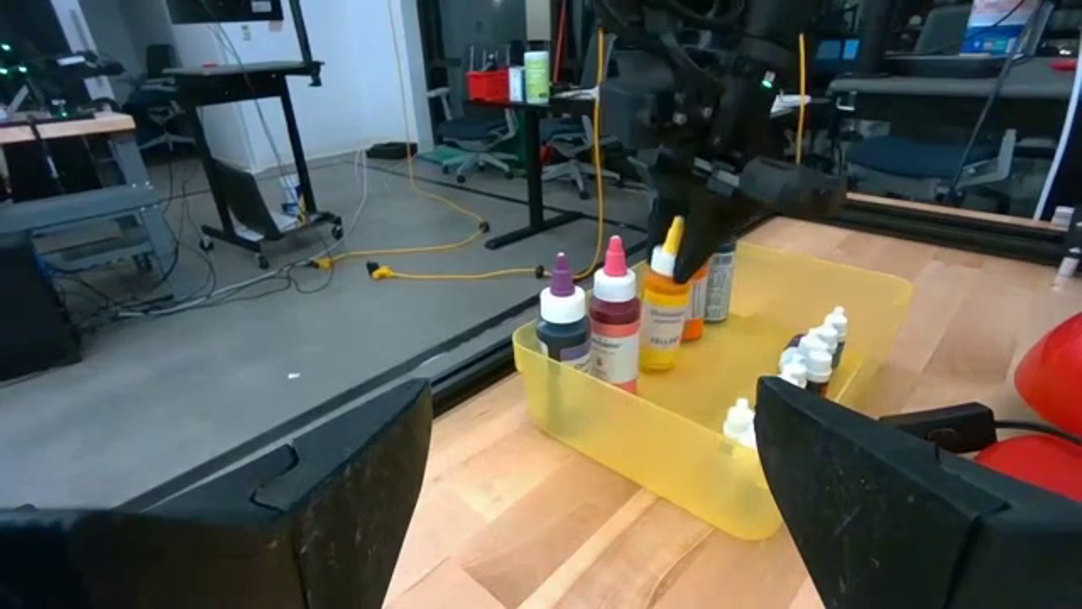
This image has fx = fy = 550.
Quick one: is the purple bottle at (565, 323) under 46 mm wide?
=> Yes
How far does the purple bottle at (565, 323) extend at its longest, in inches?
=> 2.7 in
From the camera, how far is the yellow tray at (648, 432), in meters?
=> 0.302 m
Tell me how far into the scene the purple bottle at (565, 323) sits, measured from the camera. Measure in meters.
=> 0.336 m
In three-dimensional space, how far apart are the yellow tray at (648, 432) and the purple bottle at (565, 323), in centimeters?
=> 8.1 cm
